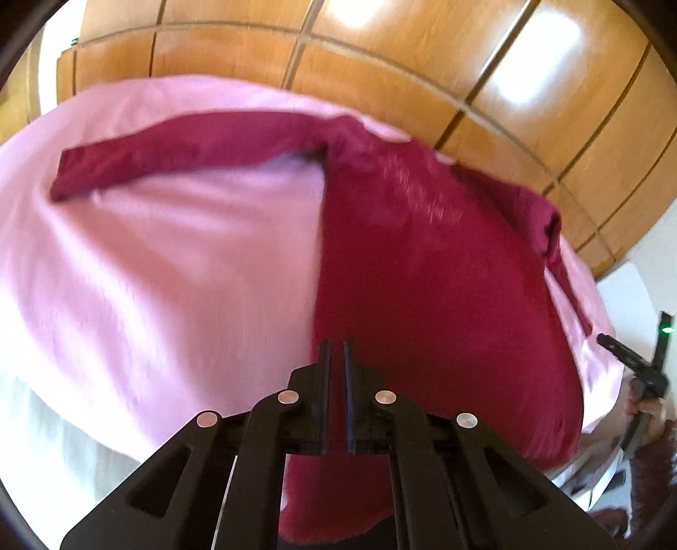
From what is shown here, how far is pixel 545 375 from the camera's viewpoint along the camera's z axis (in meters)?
0.230

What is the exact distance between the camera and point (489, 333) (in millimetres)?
229

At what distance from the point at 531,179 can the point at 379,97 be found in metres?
0.480

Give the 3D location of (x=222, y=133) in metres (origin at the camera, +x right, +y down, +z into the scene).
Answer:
(-0.124, -0.156, 0.216)

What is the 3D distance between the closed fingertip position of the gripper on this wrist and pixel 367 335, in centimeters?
6.0

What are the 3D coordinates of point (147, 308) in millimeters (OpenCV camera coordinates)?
(-138, 16, 146)

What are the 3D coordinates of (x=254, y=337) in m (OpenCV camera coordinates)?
(-0.061, 0.035, 0.169)

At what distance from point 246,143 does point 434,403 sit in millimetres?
294

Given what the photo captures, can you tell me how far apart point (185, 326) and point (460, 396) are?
0.692 ft

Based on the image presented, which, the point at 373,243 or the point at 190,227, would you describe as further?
the point at 373,243

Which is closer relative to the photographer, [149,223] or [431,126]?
[149,223]

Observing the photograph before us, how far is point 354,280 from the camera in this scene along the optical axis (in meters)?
0.213

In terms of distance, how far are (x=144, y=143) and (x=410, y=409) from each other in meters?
0.322

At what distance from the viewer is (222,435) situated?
60 millimetres

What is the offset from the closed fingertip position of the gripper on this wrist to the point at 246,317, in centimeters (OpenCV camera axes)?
(-6.8, -1.2, 4.4)

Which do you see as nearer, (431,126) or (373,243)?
(373,243)

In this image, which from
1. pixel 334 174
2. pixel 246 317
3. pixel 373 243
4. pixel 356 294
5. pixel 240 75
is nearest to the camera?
pixel 246 317

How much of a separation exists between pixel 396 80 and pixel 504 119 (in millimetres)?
279

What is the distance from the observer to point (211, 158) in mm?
220

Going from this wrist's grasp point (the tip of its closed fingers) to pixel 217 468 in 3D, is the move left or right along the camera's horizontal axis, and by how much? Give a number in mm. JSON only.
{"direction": "left", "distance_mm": 33}

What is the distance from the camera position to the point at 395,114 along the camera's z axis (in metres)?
0.496

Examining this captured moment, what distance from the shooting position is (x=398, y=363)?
0.183 metres

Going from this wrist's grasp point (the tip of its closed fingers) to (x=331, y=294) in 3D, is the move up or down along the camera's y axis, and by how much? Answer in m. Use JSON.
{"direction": "up", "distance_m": 0.028}

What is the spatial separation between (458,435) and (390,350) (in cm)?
13.0

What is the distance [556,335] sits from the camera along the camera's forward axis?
0.285 meters

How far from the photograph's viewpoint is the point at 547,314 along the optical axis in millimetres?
303

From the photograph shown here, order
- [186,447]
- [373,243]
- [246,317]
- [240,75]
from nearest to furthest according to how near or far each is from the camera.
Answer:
[186,447], [246,317], [373,243], [240,75]
